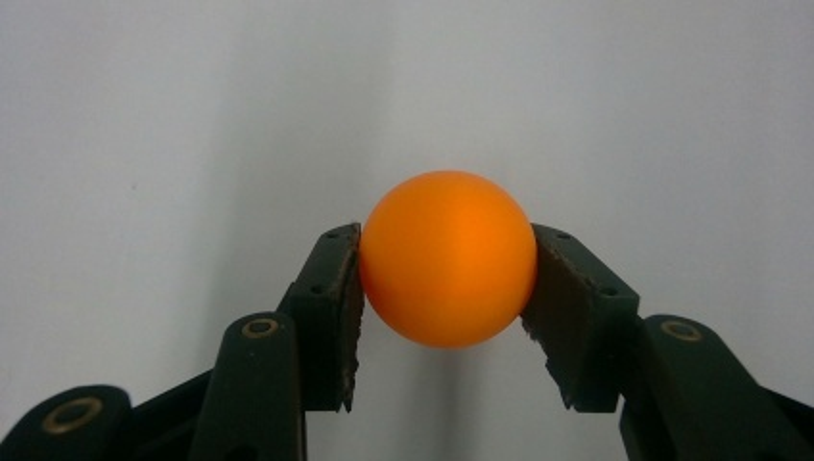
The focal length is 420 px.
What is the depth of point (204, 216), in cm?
17.1
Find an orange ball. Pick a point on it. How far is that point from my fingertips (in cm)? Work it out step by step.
Where the fingertips would meet: pixel (442, 258), depth ≈ 11.4 cm
Orange ball: pixel (448, 244), depth ≈ 7.4 cm
Ahead = object depth − fingertip depth = 7.4 − 11.4 = -4.0 cm
Right of the fingertips ≈ -0.2 cm
Down from the fingertips ≈ -0.5 cm
Total distance = √(ahead² + right² + down²) = √((-4.0)² + (-0.2)² + (-0.5)²) = 4.0 cm
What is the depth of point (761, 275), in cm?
14.7
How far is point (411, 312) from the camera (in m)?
0.076
